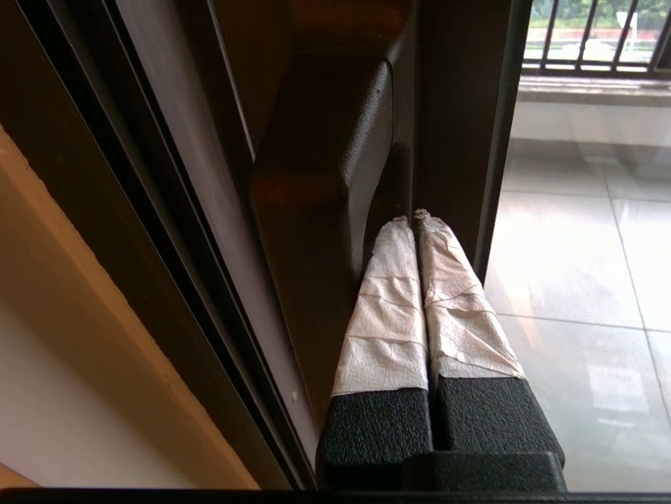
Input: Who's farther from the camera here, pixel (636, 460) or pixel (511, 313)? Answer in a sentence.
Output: Of pixel (636, 460) and pixel (511, 313), the one farther from the camera is pixel (511, 313).
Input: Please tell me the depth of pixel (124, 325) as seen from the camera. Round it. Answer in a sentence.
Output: Relative to the camera, pixel (124, 325) sits at a depth of 23 cm.
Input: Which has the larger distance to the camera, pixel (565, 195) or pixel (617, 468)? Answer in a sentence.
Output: Checking pixel (565, 195) against pixel (617, 468), the farther from the camera turns out to be pixel (565, 195).
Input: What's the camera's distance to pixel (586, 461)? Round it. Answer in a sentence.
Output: The estimated depth of pixel (586, 461) from the camera is 105 cm.
